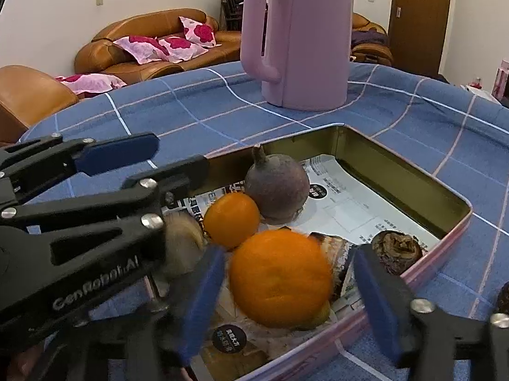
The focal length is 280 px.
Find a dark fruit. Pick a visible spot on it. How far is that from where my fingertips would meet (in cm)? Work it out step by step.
Where the fingertips would meet: at (289, 253), depth ≈ 12.9 cm
Dark fruit: at (277, 181), depth ≈ 19.1 cm
Forward = object depth − fingertip depth = 19.1 − 12.9 = 6.2 cm
Right of the fingertips ≈ -0.8 cm
Down from the fingertips ≈ -3.2 cm
Total distance = √(forward² + right² + down²) = √(6.2² + (-0.8)² + (-3.2)²) = 7.0 cm
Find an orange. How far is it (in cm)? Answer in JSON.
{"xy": [280, 273], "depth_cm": 11.7}
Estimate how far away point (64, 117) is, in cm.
31.0
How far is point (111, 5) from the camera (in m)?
1.989
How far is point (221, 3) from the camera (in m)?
3.644
